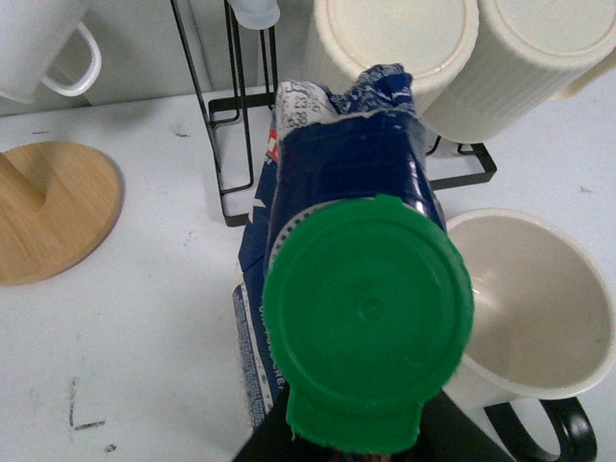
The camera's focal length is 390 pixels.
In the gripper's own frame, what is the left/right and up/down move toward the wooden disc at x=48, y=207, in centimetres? 20.0 centimetres to the left, 5.2 centimetres down
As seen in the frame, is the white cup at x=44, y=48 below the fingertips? no
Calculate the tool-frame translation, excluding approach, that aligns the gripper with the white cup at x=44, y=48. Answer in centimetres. 14.9 centimetres to the left, 5.5 centimetres up
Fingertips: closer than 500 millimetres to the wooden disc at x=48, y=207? yes
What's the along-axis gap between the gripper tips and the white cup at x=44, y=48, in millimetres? approximately 149 millimetres
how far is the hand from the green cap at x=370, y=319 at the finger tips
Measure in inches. approximately 1.8 inches
